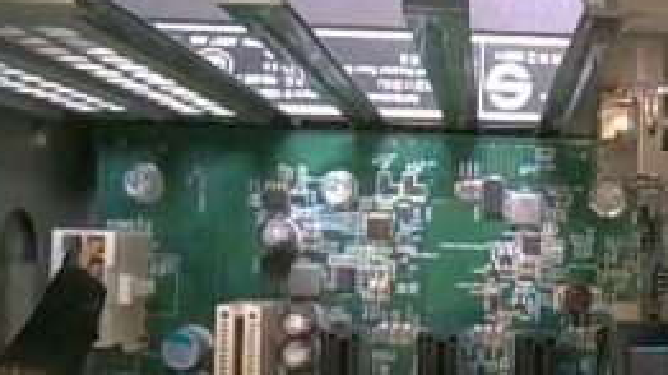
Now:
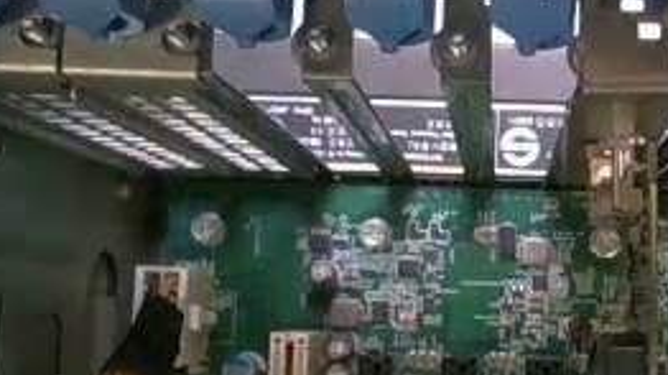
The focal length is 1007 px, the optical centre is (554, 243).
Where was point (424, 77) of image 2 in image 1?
[388, 4]
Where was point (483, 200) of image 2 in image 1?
[465, 149]
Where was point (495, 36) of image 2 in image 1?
out of view
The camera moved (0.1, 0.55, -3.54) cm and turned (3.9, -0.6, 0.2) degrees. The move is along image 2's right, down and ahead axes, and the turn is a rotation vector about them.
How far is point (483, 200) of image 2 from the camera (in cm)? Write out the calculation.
Match in image 1: (465, 149)
Lens distortion: small
Corrected for the turn = (465, 149) rotated by (-3.9, 0.6, -0.2) degrees = (476, 218)
Disparity in y = 218 - 200 = 18 px
Pixels from centre = 218 - 243 = -25 px
Depth = (focal length * move down - pixels from centre * move ahead) / disparity = (1007 * 0.55 - (-25) * (-3.54)) / 18 = (553.85 - 88.5) / 18 = 465.35 / 18 = 25.9 cm
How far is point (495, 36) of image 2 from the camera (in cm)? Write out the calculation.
Match in image 1: out of view, so can't triangulate
Depth by eye: about 14.8 cm
